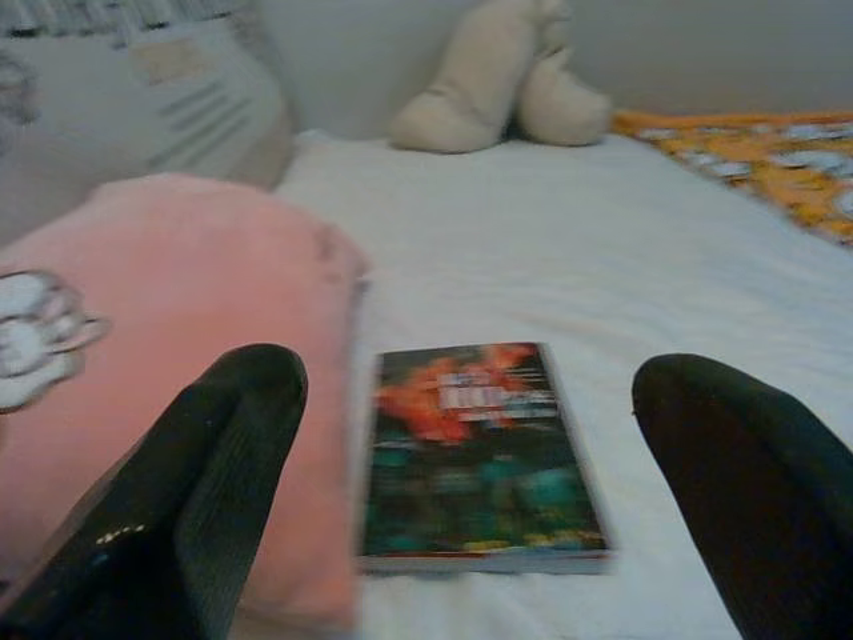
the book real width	0.141 m
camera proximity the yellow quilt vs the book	the book
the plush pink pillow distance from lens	0.339 m
